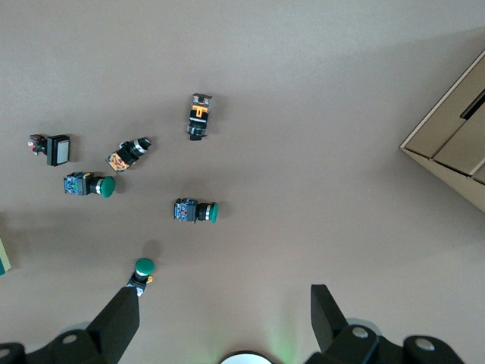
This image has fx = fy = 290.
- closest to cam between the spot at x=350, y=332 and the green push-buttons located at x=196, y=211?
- the spot at x=350, y=332
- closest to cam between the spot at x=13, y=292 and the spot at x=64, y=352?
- the spot at x=64, y=352
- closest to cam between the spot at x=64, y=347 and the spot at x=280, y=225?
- the spot at x=64, y=347
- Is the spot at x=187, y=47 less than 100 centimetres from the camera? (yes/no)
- yes
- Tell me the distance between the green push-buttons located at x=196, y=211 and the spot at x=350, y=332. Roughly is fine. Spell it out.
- forty-five centimetres
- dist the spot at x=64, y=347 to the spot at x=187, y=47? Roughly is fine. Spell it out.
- forty-six centimetres
